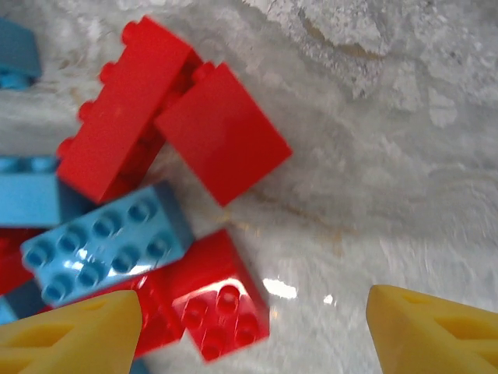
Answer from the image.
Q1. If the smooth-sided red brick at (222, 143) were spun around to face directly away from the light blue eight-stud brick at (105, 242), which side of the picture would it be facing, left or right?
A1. right

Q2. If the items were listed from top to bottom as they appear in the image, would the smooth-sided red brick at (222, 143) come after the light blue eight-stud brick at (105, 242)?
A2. no

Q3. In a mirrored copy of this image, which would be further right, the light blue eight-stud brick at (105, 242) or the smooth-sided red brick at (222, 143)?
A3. the light blue eight-stud brick

